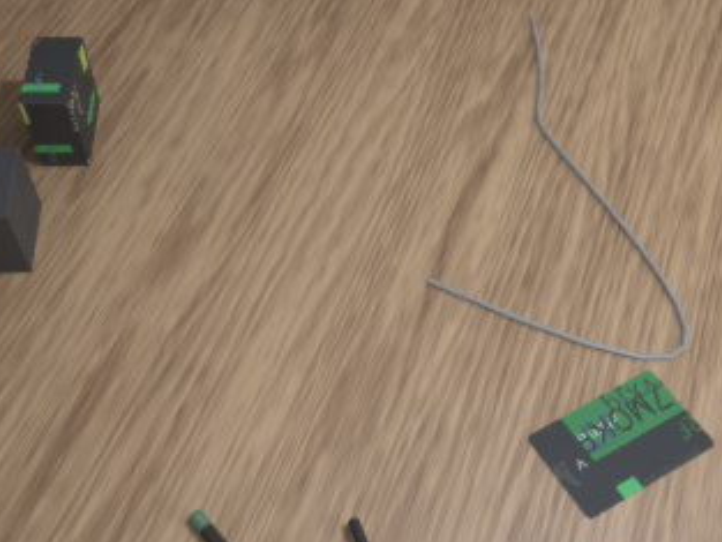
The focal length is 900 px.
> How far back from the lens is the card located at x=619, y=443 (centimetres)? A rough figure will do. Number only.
49
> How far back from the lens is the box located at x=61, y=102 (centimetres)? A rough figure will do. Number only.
55
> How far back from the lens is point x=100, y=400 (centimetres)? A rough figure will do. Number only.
50
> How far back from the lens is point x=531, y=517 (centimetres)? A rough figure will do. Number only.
47
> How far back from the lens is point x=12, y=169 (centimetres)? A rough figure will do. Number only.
52
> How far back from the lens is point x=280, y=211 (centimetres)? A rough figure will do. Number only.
58
